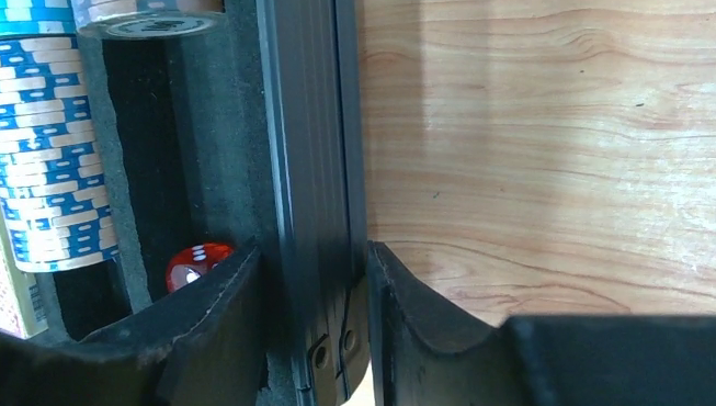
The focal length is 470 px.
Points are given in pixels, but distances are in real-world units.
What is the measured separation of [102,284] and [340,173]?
4.37 inches

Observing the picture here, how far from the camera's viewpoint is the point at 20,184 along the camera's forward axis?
130 millimetres

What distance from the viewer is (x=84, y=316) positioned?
0.17 meters

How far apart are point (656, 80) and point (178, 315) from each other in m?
0.12

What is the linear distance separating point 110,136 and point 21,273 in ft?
0.26

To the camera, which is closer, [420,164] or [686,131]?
[686,131]

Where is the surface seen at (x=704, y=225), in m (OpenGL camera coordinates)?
(0.089, -0.006, -0.124)

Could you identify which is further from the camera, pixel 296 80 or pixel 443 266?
pixel 443 266

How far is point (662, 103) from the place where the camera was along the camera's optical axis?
0.396 feet

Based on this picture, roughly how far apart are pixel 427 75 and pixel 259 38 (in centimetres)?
5.8

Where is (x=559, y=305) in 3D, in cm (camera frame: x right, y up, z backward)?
(6.1, -3.1, -14.6)

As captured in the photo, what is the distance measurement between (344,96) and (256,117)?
2.7cm

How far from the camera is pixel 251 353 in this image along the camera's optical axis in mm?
110

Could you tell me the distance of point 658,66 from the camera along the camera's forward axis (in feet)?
0.39

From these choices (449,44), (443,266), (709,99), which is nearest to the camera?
(709,99)

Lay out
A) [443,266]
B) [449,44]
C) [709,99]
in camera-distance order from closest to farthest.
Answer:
[709,99]
[449,44]
[443,266]

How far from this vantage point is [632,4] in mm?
118

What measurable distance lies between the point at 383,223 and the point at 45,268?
107 mm

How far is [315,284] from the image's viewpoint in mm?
125

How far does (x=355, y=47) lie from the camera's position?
13.2 cm

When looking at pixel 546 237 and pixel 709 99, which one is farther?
pixel 546 237

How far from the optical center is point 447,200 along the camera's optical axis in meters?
0.15

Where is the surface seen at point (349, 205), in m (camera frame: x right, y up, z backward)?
(-0.003, -0.001, -0.136)
